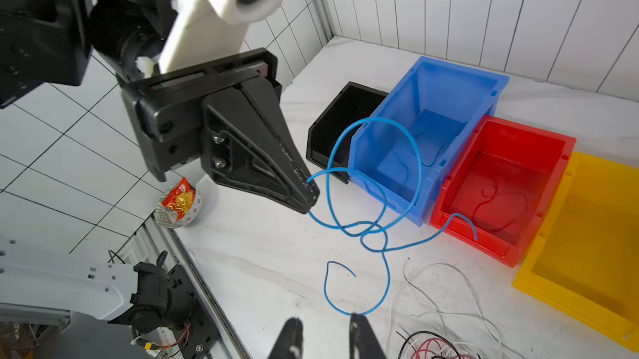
Is the yellow plastic bin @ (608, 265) less than 74 centimeters away from the gripper tips or not?
(a) No (b) Yes
(b)
